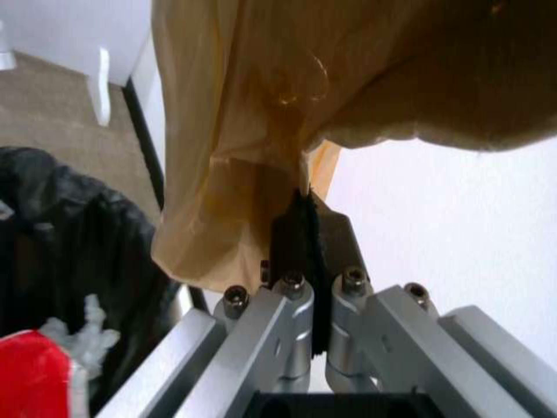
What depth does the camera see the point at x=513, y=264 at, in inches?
Maybe 15.6 in.
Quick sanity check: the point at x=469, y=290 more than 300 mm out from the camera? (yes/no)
yes
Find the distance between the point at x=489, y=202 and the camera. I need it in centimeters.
Maybe 41.1 cm.
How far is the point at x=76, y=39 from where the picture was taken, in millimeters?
763 mm.
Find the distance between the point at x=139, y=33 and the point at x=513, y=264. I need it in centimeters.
It's about 99.3 cm.
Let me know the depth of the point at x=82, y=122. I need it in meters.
About 0.769 m from the camera.
